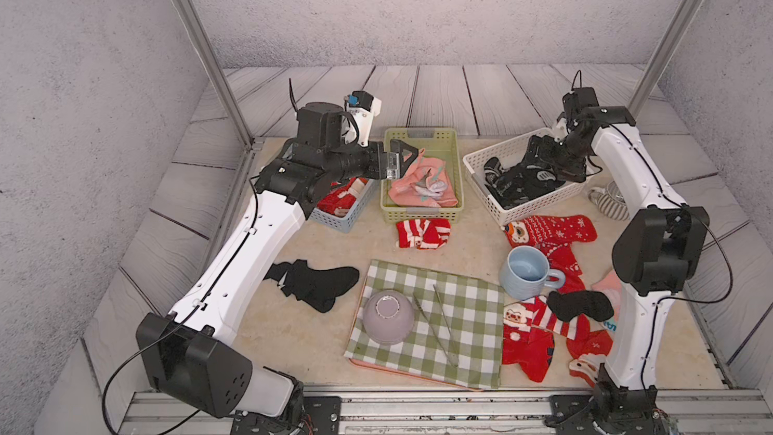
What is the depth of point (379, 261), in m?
0.94
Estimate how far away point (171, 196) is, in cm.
88.5
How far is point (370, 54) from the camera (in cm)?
105.7
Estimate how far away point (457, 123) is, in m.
1.23
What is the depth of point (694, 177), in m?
0.95
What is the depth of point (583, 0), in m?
0.95
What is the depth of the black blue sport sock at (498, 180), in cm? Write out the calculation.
Edge pixels: (483, 165), (512, 194)
Physical span ≈ 11.1 cm
Apparent span = sqrt((512 - 483)^2 + (194 - 165)^2) = 41 px
Focal length ≈ 390 px
Depth = focal length * physical span / apparent span = 390 * 11.1 / 41 = 105.6 cm
